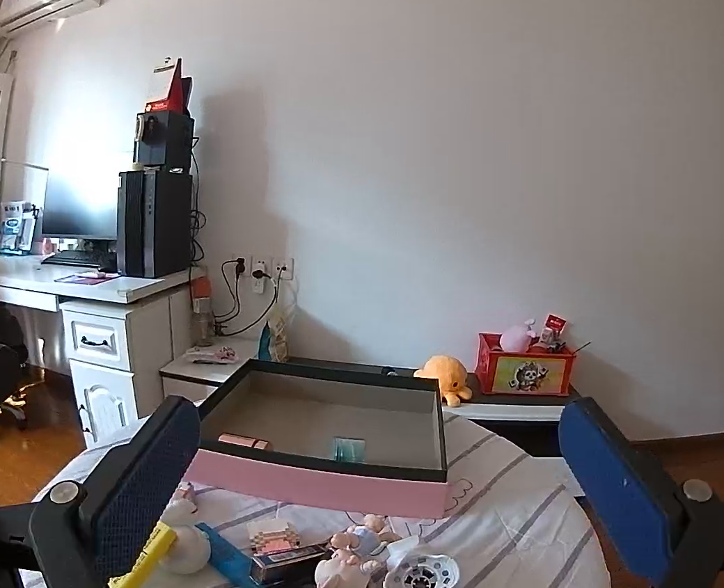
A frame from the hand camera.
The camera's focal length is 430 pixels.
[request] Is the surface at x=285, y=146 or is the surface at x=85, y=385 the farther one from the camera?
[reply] surface at x=285, y=146
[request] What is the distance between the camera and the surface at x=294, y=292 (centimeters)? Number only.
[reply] 166
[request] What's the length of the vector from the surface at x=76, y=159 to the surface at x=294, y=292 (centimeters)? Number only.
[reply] 116
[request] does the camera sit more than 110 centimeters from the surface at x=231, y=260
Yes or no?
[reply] Yes
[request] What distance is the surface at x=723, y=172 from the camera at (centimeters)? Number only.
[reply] 139
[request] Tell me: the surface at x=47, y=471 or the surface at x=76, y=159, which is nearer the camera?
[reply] surface at x=47, y=471
